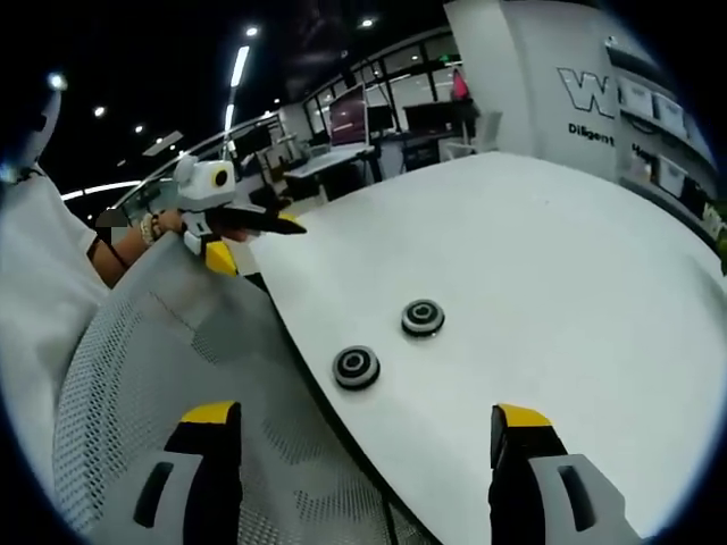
- closer one (the point at (525, 312), the point at (328, 298)): the point at (525, 312)
- closer one (the point at (434, 463), the point at (559, 277)): the point at (434, 463)
- closer one (the point at (325, 261), the point at (293, 232)): the point at (293, 232)
- distance from camera to the point at (278, 219): 12.0in
